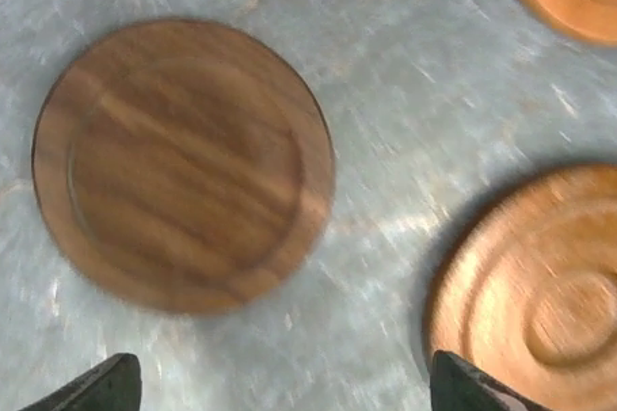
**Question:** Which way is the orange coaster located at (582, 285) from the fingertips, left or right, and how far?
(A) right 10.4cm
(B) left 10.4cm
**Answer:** (A)

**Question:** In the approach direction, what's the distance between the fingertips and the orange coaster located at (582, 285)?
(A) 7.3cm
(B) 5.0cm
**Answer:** (B)

